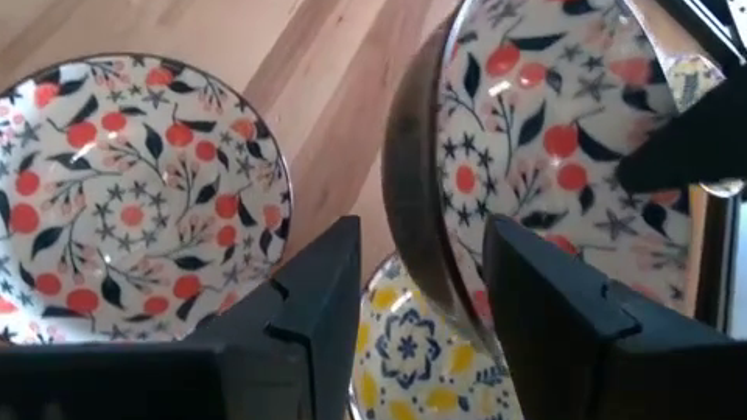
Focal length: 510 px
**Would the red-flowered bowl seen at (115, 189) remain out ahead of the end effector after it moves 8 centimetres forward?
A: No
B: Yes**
B

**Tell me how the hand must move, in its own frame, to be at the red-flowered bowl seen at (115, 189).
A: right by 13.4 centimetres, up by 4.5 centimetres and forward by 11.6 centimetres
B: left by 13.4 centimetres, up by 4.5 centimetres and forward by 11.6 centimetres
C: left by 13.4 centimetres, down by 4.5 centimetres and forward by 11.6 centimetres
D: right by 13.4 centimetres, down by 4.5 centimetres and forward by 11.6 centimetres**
C

